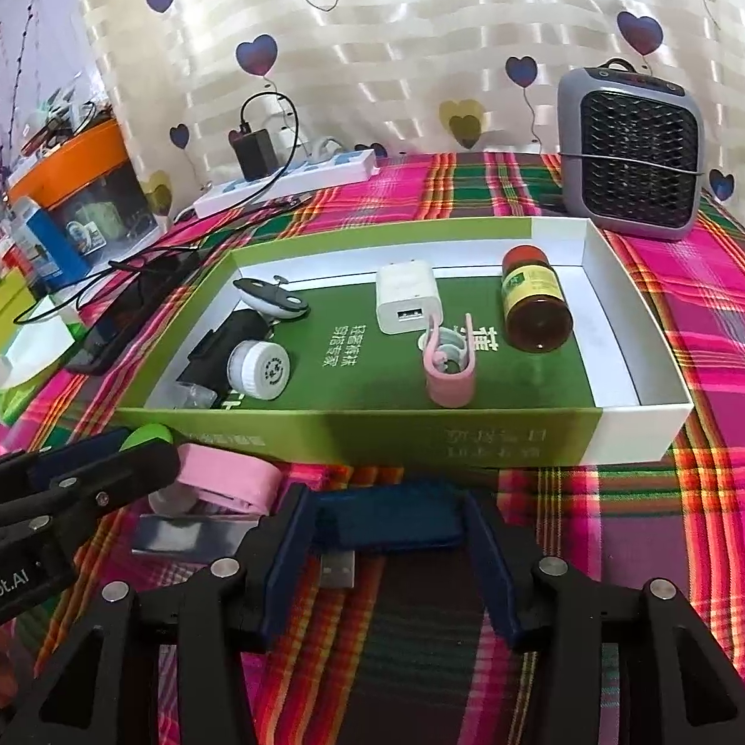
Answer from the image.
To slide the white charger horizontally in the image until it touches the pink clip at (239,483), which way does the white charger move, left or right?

Left

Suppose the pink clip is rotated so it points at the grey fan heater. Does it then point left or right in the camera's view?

Right

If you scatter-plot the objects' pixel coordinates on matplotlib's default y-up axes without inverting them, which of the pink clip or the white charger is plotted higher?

The pink clip

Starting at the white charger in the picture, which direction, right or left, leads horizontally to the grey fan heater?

Right

